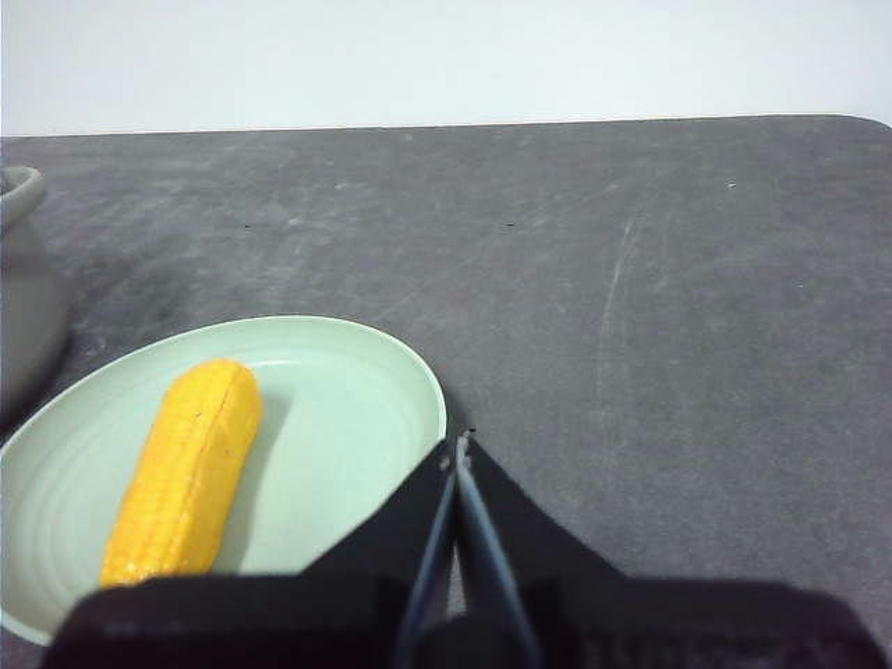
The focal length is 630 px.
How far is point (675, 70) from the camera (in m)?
0.711
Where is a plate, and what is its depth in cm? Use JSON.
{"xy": [354, 407], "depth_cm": 32.7}
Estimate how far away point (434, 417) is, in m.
0.294
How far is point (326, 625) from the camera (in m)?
0.052
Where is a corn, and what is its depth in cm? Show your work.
Location: (177, 498)
Edges: (138, 463), (231, 496)
Size in the image = sqrt((231 - 138)^2 + (496 - 463)^2) = 99 px
Real size: about 3.9 cm
Distance = focal length * real size / size in the image = 630 * 3.9 / 99 = 24.8 cm
